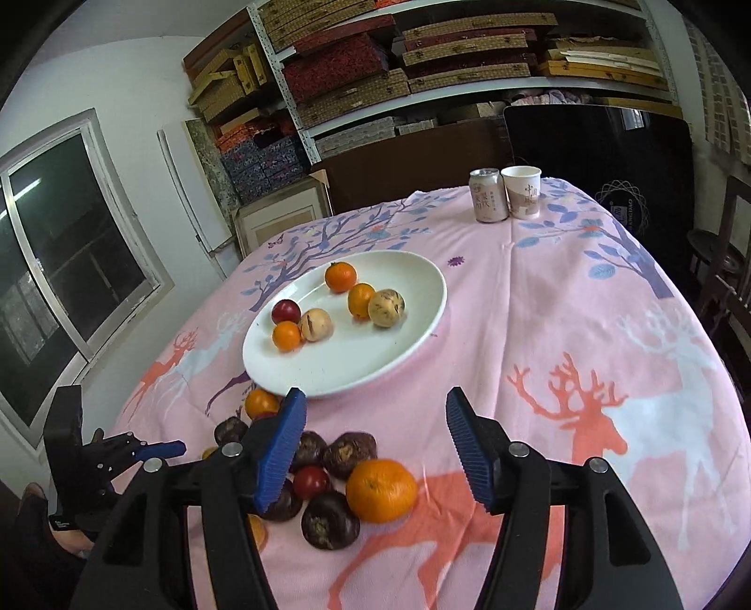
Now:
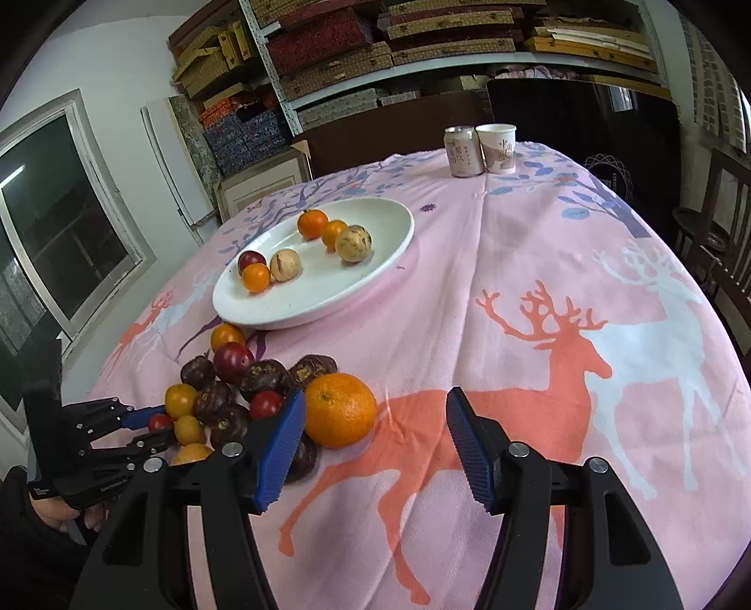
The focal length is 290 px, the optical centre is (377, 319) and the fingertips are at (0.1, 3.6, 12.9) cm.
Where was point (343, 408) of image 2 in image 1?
[389, 494]
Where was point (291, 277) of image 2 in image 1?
[322, 337]
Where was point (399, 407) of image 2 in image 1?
[435, 486]
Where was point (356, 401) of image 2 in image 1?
[400, 489]
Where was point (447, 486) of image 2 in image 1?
[477, 555]
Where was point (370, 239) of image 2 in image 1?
[403, 305]
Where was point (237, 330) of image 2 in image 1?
[271, 396]
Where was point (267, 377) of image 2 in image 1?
[308, 452]
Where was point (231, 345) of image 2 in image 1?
[267, 413]
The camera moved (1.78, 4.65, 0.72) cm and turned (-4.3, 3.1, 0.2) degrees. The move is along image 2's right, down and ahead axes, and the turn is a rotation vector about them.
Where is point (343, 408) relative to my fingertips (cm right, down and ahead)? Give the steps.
Same point in image 1: (389, 494)
Lens distortion: too large to triangulate
Estimated depth ≈ 15.4 cm
Right of the camera ≈ -1.9 cm
Down from the camera ≈ 4.9 cm
From the fingertips = (right, down, depth) - fingertips = (-1.9, 4.9, 15.4) - (0.1, 3.6, 12.9) = (-2.0, 1.3, 2.5) cm
Would closing now pinch that exact spot? no
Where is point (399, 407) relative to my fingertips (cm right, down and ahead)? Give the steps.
Same point in image 1: (435, 486)
Lens distortion: too large to triangulate
Estimated depth ≈ 17.9 cm
Right of the camera ≈ 1.4 cm
Down from the camera ≈ 5.6 cm
From the fingertips = (right, down, depth) - fingertips = (1.4, 5.6, 17.9) - (0.1, 3.6, 12.9) = (1.3, 2.0, 5.0) cm
Would closing now pinch that exact spot? no
